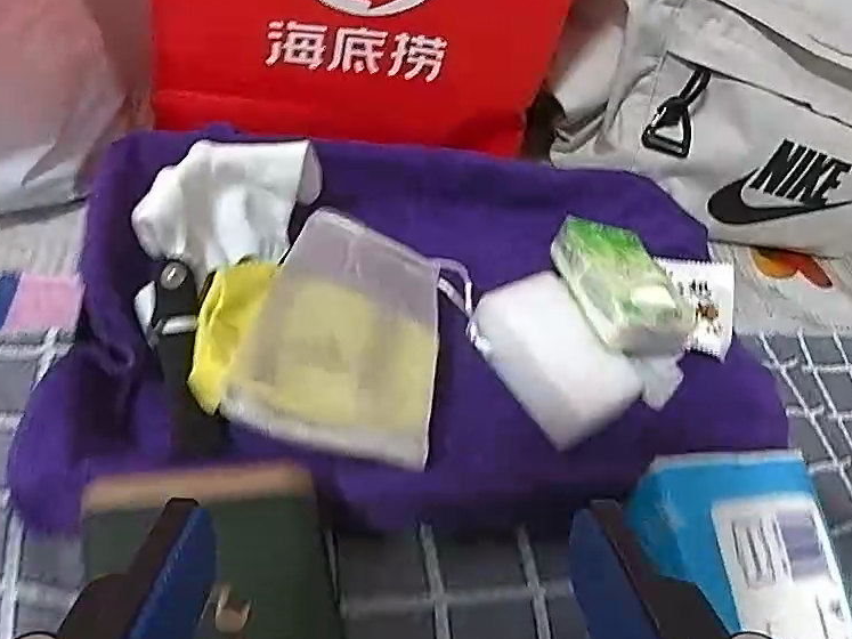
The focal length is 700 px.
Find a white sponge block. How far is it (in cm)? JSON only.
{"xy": [559, 357], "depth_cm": 32.2}
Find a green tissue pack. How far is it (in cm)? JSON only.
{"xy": [616, 283], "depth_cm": 33.3}
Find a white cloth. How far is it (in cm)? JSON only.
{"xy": [222, 203], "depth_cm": 32.7}
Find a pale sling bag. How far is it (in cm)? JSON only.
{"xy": [759, 123], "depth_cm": 40.1}
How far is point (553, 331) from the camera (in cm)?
32.9
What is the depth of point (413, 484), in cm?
26.7
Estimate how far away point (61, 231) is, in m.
0.353
